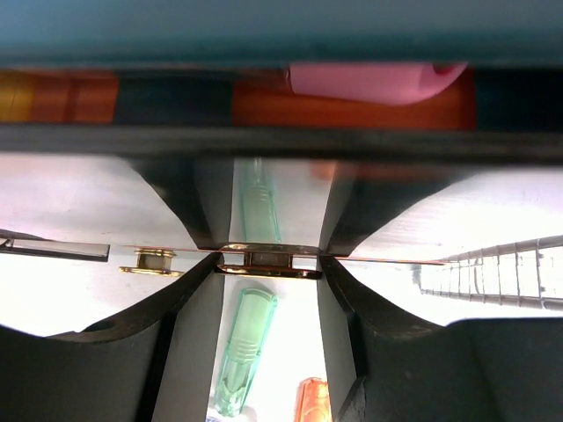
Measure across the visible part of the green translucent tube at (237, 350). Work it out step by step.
True span ~ 2.3 cm
Opposite edges: (226, 347), (259, 358)
Span in the image = sqrt((259 - 226)**2 + (358 - 347)**2) = 35 px
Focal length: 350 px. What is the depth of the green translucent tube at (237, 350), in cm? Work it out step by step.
Distance = focal length * true span / span in the image = 350 * 2.3 / 35 = 23.0 cm
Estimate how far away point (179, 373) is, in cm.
8.3
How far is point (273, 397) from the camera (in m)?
0.233
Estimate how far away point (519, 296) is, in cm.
11.9
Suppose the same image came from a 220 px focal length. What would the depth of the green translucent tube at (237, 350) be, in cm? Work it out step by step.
Distance = focal length * true span / span in the image = 220 * 2.3 / 35 = 14.5 cm
